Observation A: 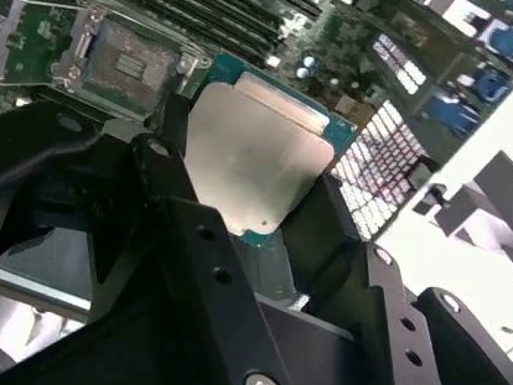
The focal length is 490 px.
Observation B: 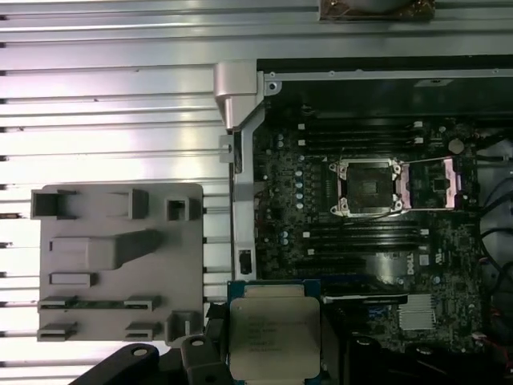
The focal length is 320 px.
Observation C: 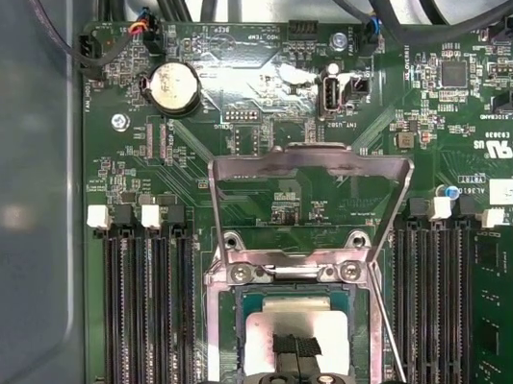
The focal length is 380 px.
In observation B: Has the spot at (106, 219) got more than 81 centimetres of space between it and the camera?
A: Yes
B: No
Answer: B
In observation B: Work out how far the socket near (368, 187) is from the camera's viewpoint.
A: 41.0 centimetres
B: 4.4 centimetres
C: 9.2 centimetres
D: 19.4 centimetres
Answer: A
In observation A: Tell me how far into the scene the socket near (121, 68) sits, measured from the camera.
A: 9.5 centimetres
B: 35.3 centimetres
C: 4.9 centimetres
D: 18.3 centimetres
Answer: B
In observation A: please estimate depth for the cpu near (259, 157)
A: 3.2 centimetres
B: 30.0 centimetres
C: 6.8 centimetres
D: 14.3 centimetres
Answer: D
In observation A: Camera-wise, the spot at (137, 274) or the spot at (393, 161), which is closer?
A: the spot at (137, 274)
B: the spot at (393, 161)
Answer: A
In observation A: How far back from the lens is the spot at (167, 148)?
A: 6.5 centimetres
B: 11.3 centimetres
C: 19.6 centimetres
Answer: B
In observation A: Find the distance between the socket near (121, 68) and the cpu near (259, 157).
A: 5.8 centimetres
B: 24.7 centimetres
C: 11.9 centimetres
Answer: B
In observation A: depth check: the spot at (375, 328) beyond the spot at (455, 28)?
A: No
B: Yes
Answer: A
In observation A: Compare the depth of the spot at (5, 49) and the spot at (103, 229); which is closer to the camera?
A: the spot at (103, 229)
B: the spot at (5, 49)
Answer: A
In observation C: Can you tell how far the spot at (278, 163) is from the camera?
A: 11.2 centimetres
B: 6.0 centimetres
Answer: A
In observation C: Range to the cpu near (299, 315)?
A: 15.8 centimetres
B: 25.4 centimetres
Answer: A
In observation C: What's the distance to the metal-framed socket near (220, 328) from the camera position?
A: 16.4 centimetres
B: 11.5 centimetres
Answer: A
